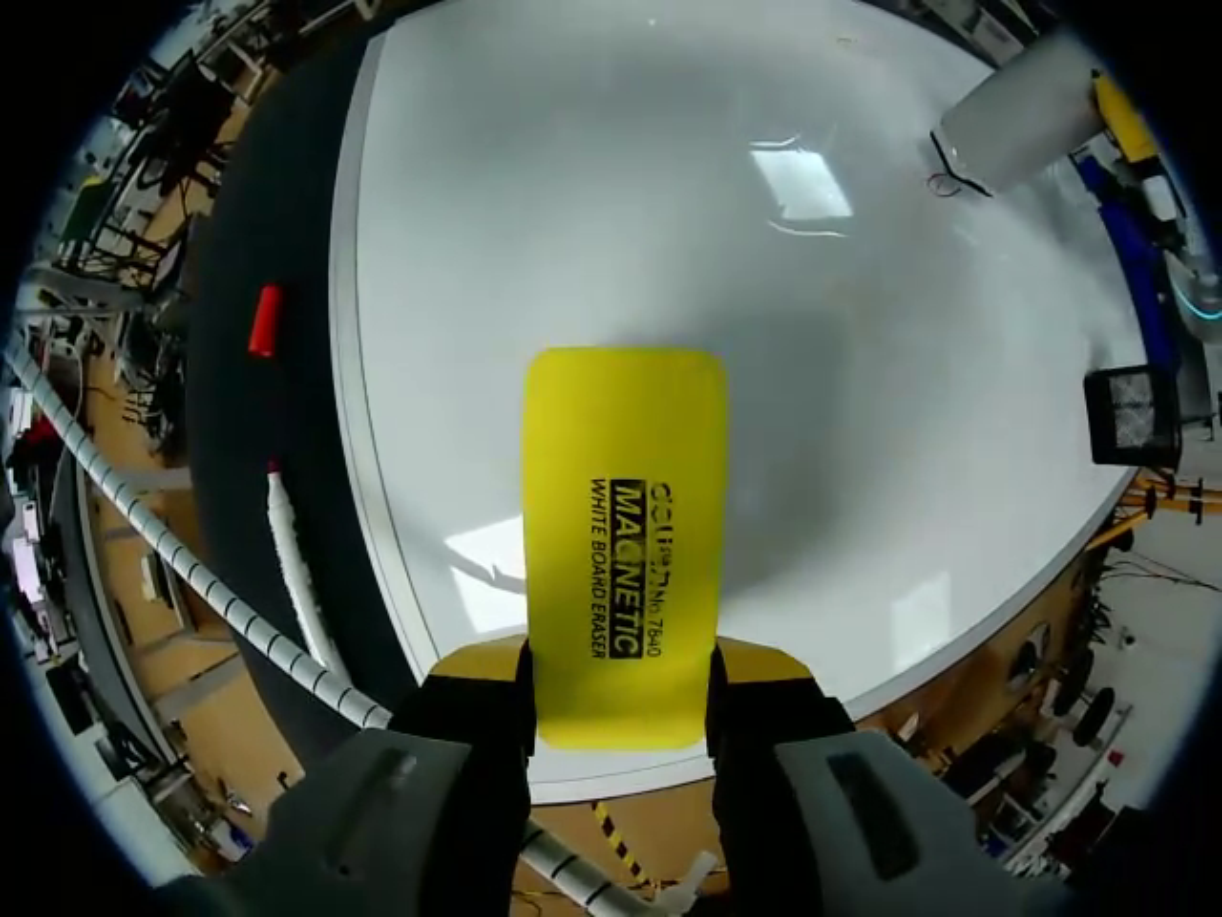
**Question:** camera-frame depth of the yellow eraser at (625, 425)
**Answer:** In this image, the depth of the yellow eraser at (625, 425) is roughly 85 mm.

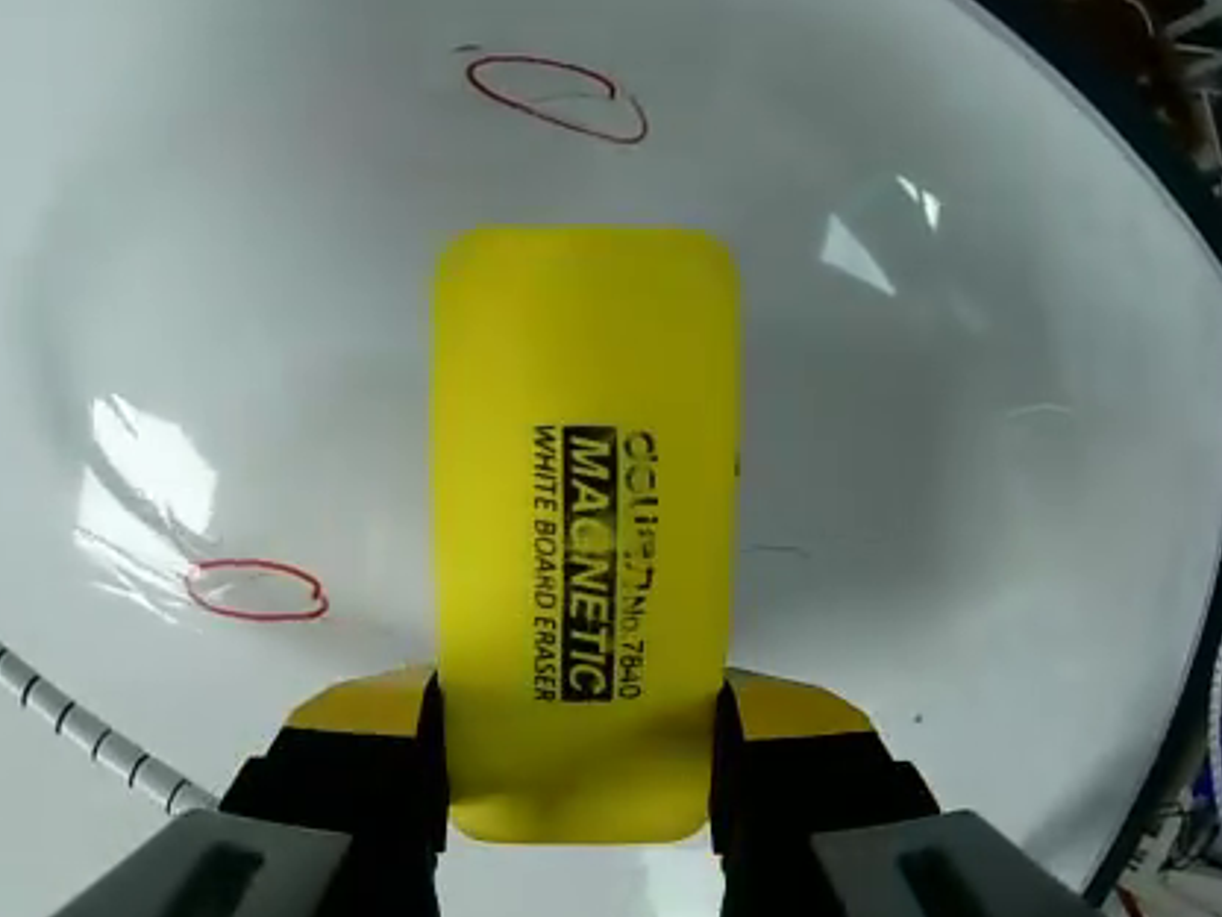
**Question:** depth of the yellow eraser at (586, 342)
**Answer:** In this image, the depth of the yellow eraser at (586, 342) is roughly 85 mm.

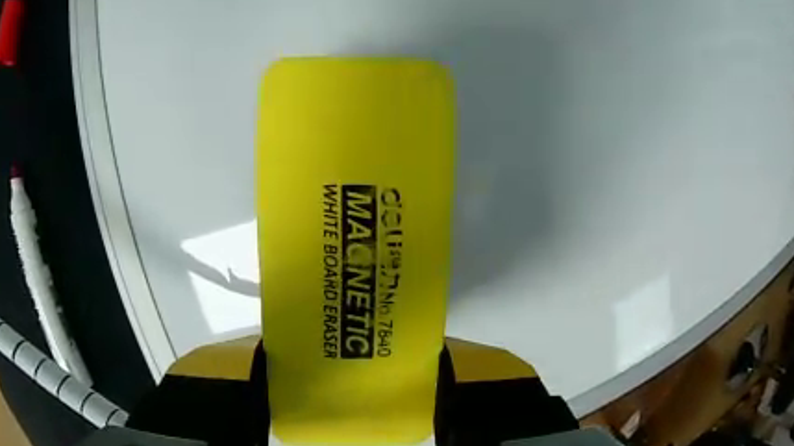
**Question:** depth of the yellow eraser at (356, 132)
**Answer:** In this image, the depth of the yellow eraser at (356, 132) is roughly 85 mm.

